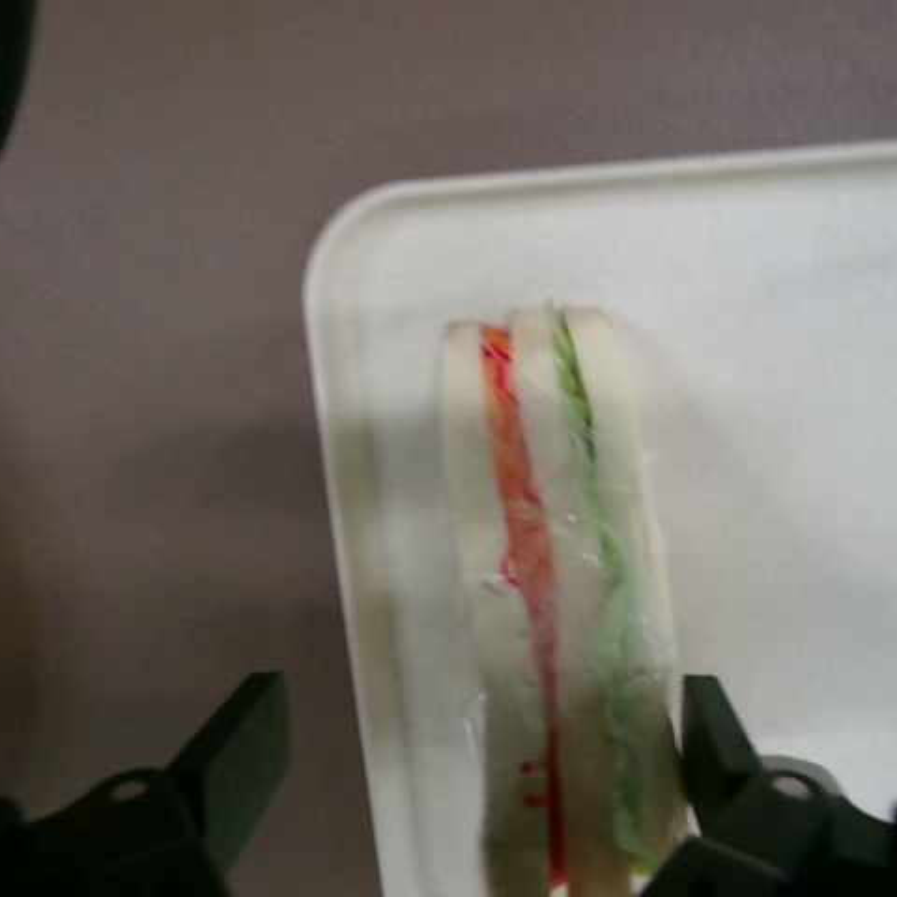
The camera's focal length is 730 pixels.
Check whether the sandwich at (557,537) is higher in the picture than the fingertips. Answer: Yes.
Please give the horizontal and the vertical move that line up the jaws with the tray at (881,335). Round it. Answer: Jog 11 centimeters right and 8 centimeters up.
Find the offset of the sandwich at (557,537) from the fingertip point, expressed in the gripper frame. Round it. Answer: Move 2 centimeters right, 4 centimeters up and 1 centimeter back.
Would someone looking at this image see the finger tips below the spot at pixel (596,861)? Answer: No.
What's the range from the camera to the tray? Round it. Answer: Close to 20 centimeters.
